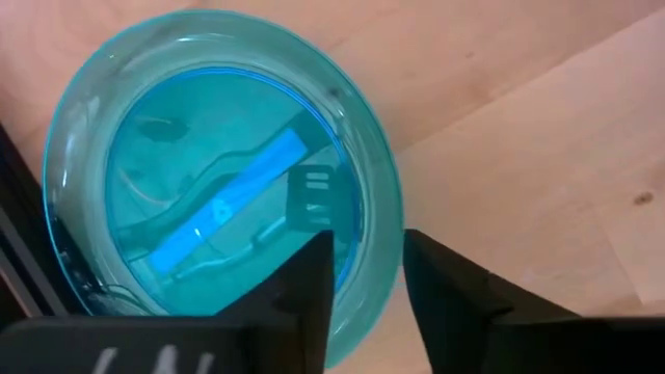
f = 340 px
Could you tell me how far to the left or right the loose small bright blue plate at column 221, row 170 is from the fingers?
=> left by 2.3 inches
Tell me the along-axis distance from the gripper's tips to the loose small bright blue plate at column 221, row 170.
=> ~1.7 inches
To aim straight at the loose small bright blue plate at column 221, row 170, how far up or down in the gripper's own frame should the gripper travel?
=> up by 0.5 inches
